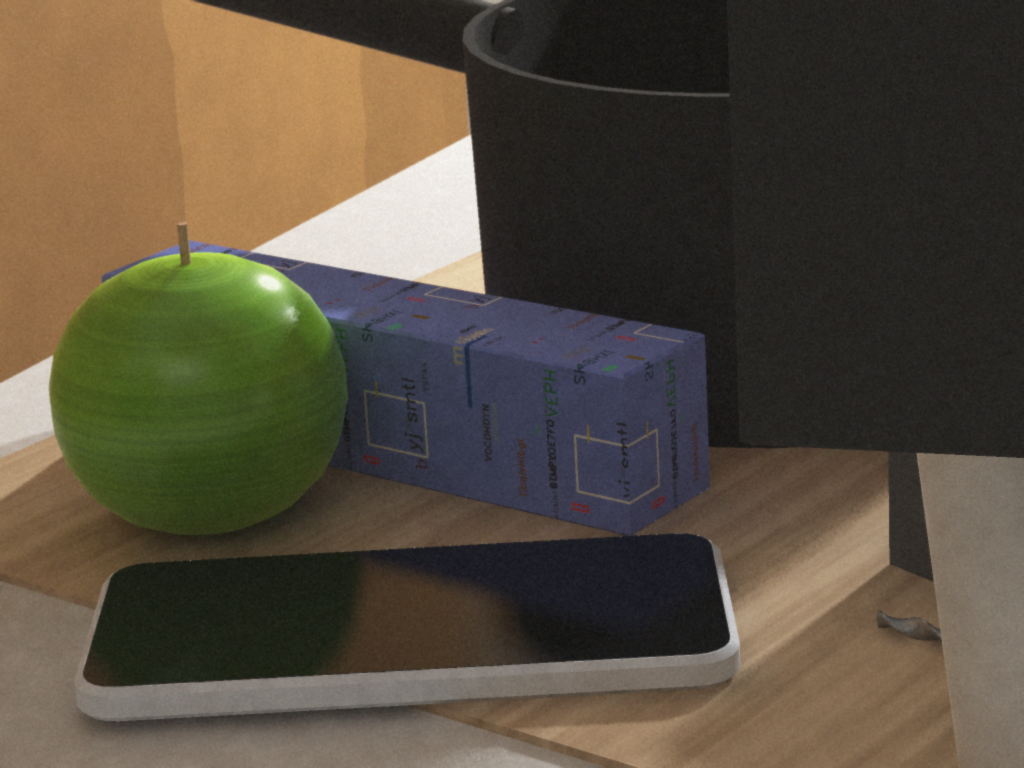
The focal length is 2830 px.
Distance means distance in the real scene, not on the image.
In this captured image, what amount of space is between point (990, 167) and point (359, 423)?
31.3 cm

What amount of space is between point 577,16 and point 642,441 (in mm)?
204

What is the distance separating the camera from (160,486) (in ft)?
2.210

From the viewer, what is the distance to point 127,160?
1.198 m

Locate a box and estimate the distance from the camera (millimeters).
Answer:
(510, 397), 697 millimeters

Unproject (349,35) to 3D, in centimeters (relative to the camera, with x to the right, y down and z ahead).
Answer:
(-4.8, -10.3, 83.3)

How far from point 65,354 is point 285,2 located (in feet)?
0.622

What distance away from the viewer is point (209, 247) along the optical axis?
0.790 m

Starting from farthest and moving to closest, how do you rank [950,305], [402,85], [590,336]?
1. [402,85]
2. [590,336]
3. [950,305]

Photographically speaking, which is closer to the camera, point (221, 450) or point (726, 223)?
point (221, 450)

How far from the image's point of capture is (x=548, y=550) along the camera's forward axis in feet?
2.174

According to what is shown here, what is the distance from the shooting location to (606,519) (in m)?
0.690

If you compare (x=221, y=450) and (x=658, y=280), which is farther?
(x=658, y=280)

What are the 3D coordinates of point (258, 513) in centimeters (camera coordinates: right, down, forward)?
(-6.2, 3.1, 68.8)

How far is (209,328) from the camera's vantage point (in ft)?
2.199

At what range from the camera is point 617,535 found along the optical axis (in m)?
0.690

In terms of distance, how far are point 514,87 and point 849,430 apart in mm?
295

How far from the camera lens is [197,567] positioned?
2.180 ft
